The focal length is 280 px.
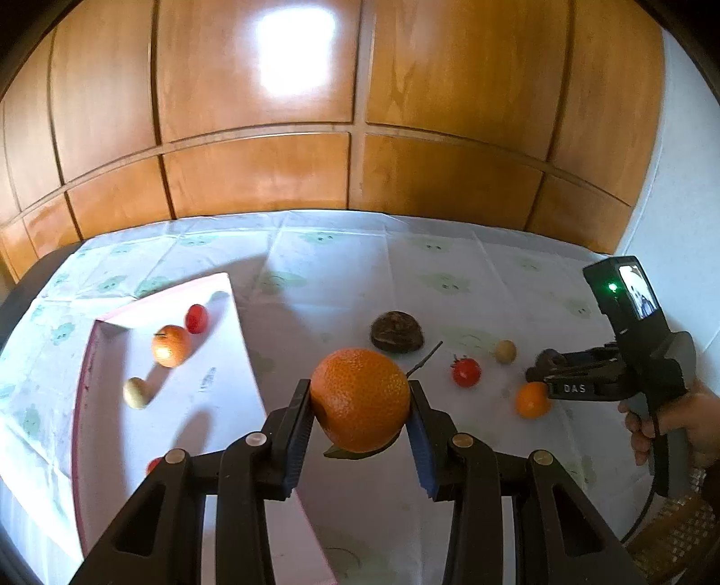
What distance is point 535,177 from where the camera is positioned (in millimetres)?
422

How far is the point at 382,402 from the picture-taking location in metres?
0.091

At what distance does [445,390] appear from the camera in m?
0.230

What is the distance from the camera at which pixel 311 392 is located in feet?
0.336

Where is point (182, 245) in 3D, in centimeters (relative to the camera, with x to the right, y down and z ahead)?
(-28.2, -11.0, 37.1)

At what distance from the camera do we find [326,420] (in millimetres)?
95

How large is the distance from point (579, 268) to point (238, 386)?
61.6cm

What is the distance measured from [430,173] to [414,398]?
45.2cm

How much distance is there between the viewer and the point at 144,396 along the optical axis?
0.176 m

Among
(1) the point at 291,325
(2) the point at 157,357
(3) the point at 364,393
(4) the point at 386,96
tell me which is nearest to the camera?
(3) the point at 364,393

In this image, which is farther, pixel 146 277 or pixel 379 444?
pixel 146 277

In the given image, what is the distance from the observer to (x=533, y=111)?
32.6 centimetres

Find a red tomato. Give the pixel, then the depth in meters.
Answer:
(195,318), 0.237 meters

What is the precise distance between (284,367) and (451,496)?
0.636 feet

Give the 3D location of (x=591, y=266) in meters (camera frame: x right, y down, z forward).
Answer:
(0.172, -0.034, 0.147)

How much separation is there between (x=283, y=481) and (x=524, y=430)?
0.226 m

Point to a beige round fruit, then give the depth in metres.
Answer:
(137, 392), 0.170 metres

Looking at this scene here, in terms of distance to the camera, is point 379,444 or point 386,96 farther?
point 386,96

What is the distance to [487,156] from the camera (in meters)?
0.406
